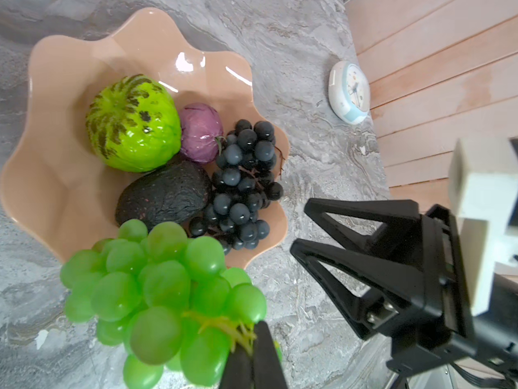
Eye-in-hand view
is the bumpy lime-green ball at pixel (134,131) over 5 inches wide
No.
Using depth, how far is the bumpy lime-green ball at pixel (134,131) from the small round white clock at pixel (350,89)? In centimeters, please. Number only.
40.4
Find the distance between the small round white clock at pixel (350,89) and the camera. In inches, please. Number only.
19.2
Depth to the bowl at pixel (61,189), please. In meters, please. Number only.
0.210
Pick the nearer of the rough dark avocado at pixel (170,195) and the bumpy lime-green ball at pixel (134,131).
bumpy lime-green ball
